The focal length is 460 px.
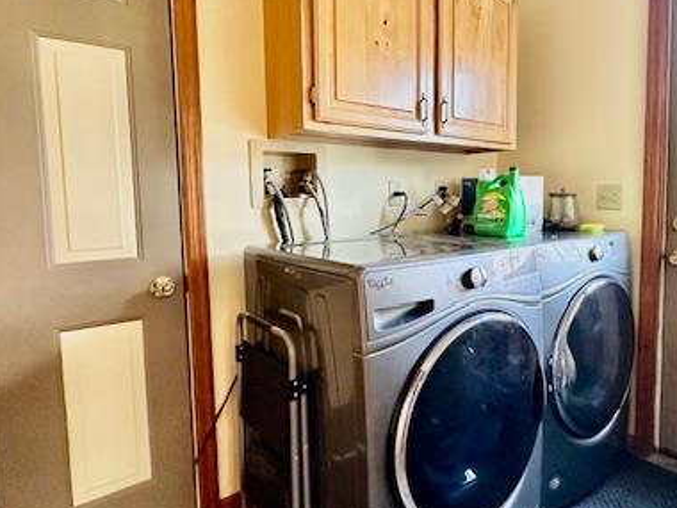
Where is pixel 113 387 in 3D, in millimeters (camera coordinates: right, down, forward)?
(-642, 393, 1535)

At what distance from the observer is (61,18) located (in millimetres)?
1367

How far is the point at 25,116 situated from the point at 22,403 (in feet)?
2.50

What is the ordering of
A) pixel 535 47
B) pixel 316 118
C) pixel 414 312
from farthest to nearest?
pixel 535 47
pixel 316 118
pixel 414 312

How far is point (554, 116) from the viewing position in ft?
6.50

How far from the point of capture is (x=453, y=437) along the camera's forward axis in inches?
44.7

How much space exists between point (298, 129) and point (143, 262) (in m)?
0.63

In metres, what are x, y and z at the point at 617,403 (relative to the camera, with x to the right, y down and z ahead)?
(1.09, 0.58, 1.62)

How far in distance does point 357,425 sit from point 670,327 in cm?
145

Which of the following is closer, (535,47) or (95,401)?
(95,401)

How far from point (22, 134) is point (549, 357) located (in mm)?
1621

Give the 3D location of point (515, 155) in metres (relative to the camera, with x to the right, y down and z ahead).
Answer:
(0.94, -0.52, 2.23)

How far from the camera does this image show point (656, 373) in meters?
1.71

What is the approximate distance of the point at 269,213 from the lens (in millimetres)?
1714

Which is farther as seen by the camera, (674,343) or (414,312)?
(674,343)

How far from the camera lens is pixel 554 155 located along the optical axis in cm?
200

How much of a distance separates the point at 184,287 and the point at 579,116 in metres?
1.76

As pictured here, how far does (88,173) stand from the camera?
1.44m

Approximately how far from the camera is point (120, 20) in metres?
1.43

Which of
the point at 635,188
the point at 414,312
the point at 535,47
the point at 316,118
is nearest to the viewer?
the point at 414,312

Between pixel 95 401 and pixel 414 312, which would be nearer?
pixel 414 312

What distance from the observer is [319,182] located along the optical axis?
69.5 inches

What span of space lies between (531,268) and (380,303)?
0.57m
